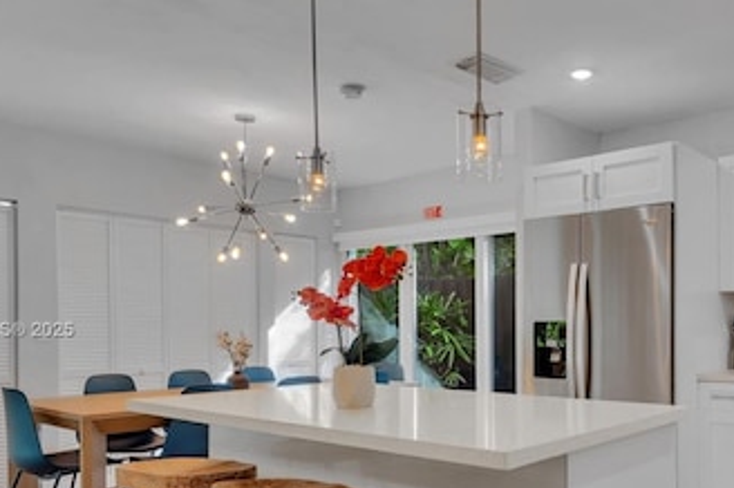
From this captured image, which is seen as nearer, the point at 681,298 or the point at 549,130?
the point at 681,298

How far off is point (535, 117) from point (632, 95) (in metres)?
0.62

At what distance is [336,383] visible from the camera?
2.24 metres

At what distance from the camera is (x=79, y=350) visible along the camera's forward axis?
555 centimetres

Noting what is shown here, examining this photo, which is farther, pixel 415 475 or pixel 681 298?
pixel 681 298

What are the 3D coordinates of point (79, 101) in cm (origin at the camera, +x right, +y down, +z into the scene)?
(-169, -83, 484)

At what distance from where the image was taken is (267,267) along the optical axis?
6661 millimetres

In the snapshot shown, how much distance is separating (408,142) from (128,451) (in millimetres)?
2823

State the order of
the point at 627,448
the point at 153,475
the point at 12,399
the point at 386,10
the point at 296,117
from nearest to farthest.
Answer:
the point at 627,448
the point at 153,475
the point at 386,10
the point at 12,399
the point at 296,117

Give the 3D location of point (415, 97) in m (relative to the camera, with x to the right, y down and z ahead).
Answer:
(0.32, -0.88, 4.41)

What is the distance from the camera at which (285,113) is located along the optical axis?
4834 millimetres

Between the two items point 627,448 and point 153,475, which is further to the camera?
point 153,475

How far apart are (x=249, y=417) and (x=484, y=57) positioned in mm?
2345

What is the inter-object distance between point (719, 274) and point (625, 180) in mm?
806

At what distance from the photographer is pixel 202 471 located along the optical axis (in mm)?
2254

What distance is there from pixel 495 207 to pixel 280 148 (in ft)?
5.68

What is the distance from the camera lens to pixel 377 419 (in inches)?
76.2

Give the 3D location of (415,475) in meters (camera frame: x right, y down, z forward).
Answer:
(0.14, 0.67, 1.99)

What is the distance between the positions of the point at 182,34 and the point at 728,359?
343cm

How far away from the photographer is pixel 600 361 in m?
3.69

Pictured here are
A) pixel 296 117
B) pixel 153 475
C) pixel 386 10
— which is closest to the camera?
pixel 153 475

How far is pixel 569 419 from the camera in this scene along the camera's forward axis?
1759 mm

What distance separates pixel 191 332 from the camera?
611 centimetres
